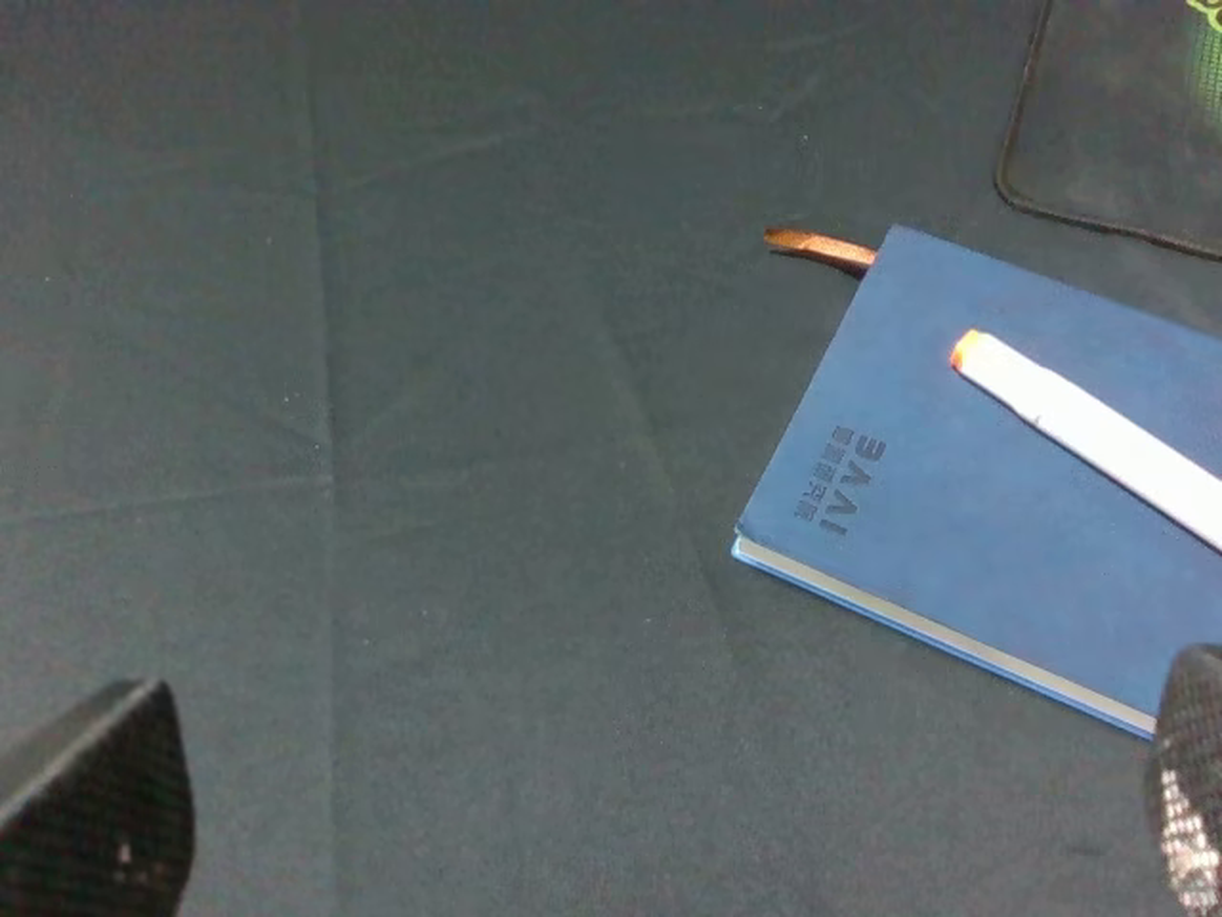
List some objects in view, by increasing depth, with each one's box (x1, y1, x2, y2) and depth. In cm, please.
white marker pen: [951, 331, 1222, 552]; 38.4 cm
blue notebook: [733, 227, 1222, 737]; 38.4 cm
black mouse pad: [997, 0, 1222, 258]; 49.9 cm

